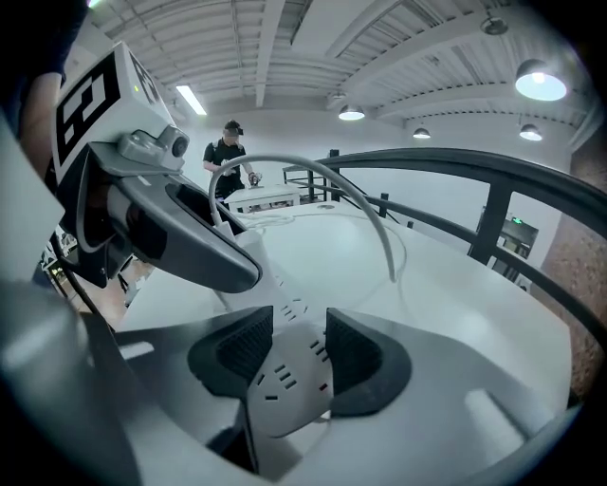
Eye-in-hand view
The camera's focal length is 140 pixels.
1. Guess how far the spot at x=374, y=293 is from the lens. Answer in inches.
The distance from the camera to the spot at x=374, y=293 is 6.1 inches.
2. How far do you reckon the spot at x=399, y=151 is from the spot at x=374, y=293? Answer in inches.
A straight line from the spot at x=399, y=151 to the spot at x=374, y=293 would be 20.9 inches long.
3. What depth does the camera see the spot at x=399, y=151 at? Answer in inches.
The spot at x=399, y=151 appears at a camera distance of 16.2 inches.
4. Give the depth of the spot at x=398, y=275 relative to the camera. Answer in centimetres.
Measured from the camera, the spot at x=398, y=275 is 17.8 centimetres away.
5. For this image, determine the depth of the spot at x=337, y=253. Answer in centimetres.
The estimated depth of the spot at x=337, y=253 from the camera is 24.1 centimetres.
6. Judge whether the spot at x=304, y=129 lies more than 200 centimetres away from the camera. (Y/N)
Y
